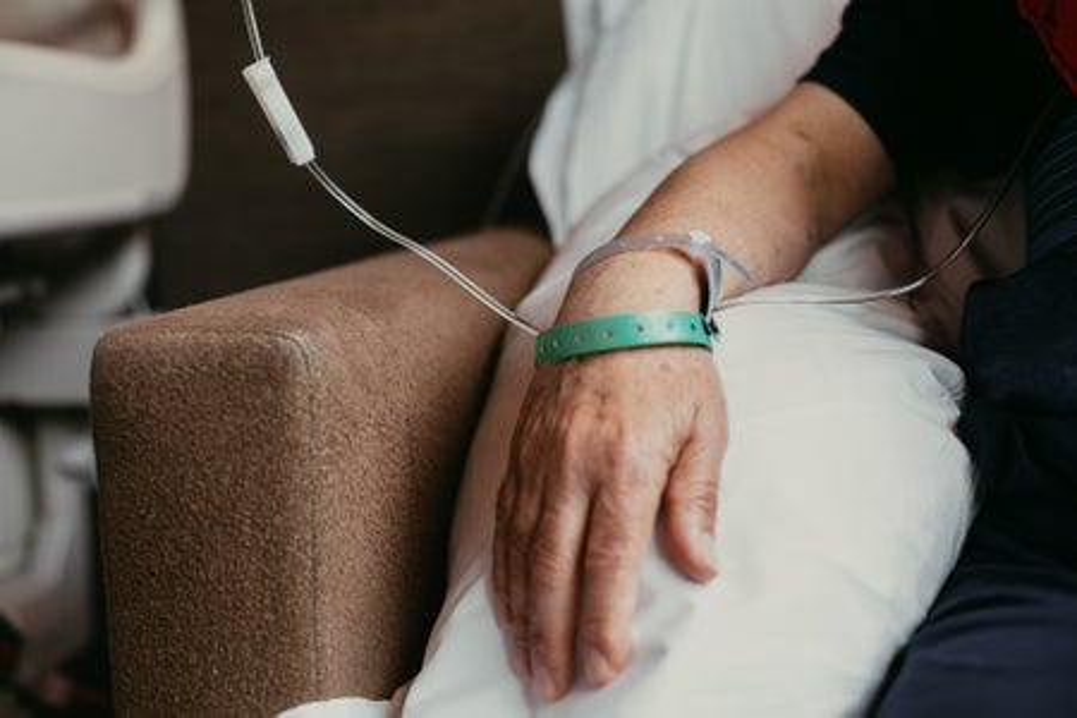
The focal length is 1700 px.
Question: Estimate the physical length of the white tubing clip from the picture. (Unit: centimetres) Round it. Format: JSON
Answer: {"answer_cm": 5}

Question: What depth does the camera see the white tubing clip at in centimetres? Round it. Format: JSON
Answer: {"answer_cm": 68}

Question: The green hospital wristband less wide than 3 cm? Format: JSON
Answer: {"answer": true}

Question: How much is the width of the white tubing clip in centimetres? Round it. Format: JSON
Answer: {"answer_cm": 1}

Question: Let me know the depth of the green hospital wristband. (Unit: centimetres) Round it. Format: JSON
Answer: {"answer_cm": 64}

